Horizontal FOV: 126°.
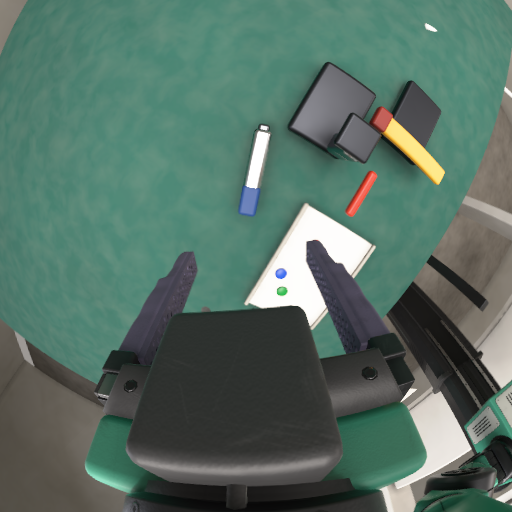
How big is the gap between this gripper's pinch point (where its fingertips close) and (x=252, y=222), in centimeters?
23.2

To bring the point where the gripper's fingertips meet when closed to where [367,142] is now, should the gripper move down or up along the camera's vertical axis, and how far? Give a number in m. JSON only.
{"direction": "up", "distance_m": 0.138}

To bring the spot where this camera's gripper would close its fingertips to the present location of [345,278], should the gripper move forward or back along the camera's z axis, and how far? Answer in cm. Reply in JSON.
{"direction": "back", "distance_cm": 5.5}

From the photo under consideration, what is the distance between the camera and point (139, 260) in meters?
0.418

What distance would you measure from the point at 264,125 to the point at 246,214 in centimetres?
14.3

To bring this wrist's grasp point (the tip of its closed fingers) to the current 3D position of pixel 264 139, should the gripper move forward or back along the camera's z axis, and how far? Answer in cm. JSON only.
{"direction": "forward", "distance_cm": 14.6}

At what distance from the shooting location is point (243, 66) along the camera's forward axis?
27.9 cm

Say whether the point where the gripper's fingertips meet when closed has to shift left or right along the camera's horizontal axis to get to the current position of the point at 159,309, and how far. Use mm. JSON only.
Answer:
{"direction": "left", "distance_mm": 43}

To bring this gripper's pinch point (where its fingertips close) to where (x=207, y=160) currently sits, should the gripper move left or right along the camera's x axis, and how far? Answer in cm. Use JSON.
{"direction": "left", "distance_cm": 7.4}

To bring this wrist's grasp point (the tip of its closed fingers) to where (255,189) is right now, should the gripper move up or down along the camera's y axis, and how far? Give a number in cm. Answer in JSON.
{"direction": "up", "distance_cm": 10.2}

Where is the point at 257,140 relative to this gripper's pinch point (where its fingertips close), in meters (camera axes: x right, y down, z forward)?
(0.006, -0.171, 0.146)

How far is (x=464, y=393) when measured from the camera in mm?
381

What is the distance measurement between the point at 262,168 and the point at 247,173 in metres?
0.024

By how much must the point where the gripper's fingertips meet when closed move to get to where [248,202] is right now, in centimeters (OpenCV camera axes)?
(-0.8, -8.3, 18.6)

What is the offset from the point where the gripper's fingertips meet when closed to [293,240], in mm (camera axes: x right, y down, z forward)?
(69, -27, 231)

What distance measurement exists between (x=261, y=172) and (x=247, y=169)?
0.071ft

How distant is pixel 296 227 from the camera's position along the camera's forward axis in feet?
1.277

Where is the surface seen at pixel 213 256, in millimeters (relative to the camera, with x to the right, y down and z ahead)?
(-77, 1, 418)

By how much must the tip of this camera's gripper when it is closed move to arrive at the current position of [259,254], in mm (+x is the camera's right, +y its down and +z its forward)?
(10, -3, 250)

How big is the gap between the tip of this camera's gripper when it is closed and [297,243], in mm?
247
